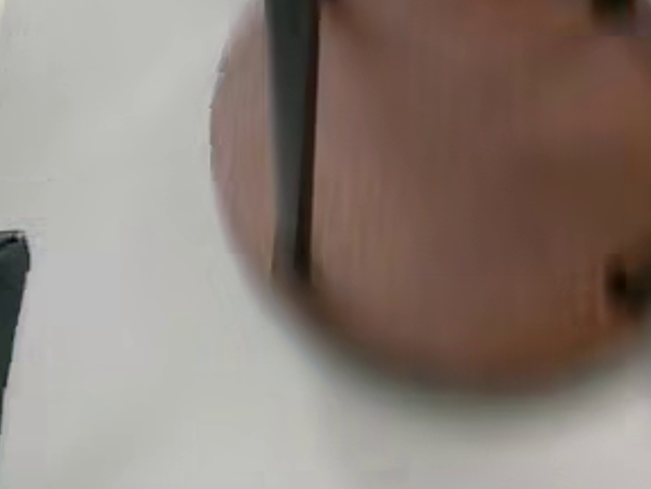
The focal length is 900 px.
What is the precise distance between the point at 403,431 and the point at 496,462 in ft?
0.060

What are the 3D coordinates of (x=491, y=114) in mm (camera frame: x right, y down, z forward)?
(37, -29, 200)

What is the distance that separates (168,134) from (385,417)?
77 millimetres

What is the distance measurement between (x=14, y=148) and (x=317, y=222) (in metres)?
0.071

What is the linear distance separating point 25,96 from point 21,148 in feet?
0.043

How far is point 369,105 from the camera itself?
198mm

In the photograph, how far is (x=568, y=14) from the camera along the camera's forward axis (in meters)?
0.209

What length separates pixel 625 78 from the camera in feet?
0.669

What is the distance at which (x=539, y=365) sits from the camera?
7.17 inches

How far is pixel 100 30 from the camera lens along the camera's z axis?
0.205 m

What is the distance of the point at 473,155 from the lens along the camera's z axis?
19.7 cm

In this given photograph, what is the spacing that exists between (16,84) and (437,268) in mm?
104

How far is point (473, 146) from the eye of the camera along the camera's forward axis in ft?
0.647

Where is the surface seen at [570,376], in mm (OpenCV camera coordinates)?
(48, 25, 183)

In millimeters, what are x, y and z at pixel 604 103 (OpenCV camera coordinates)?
(62, -32, 202)

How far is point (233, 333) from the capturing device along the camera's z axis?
0.605ft

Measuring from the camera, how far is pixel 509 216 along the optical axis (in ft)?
0.632
